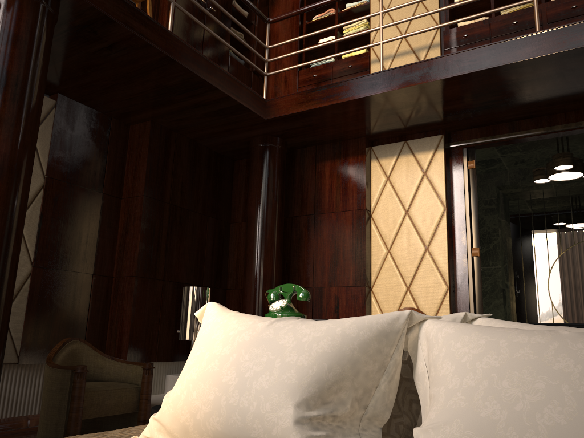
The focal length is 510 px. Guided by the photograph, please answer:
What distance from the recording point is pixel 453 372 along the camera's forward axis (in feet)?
2.40

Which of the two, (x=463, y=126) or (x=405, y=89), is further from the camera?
(x=463, y=126)

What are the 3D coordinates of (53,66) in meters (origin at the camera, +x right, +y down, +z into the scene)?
(-1.50, -0.96, 3.18)

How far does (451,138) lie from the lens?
3.98m

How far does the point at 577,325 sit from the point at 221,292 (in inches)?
138

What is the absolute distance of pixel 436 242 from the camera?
374cm

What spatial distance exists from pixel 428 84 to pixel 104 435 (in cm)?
283

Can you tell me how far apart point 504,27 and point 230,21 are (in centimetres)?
234

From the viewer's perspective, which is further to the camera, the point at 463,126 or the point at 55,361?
the point at 463,126

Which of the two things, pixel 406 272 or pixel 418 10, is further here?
pixel 418 10

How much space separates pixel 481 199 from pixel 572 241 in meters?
0.95

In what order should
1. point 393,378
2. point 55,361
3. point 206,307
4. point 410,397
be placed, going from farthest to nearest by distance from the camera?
point 55,361 > point 206,307 > point 410,397 > point 393,378

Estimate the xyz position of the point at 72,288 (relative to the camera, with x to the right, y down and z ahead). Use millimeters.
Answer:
(-1516, 479, 3497)

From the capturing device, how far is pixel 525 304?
5.09 m

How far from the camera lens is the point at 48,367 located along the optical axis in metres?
2.67

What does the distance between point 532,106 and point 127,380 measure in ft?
10.5

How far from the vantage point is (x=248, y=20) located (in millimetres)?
4987

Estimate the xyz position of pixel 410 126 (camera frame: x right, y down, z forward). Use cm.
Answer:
(92, -71, 391)

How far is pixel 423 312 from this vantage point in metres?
3.59

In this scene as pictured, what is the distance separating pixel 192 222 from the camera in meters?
4.24

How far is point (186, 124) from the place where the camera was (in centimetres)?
400

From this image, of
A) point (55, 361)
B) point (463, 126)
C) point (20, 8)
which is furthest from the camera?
point (463, 126)

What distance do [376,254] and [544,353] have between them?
10.8 ft
